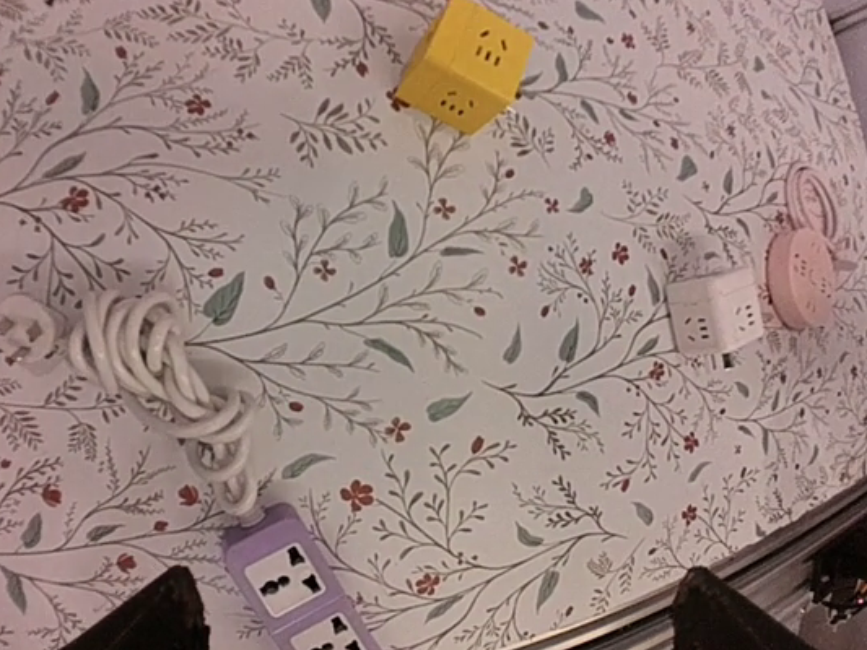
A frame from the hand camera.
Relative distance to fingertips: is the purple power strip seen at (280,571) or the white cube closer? purple power strip
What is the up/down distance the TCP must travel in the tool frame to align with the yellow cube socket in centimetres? 9.3 up
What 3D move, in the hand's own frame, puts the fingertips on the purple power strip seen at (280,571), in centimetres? 8.3 left / 14.4 down / 12.4 forward
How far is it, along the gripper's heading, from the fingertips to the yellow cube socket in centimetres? 26.6
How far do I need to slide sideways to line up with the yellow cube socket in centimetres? 1.5 right
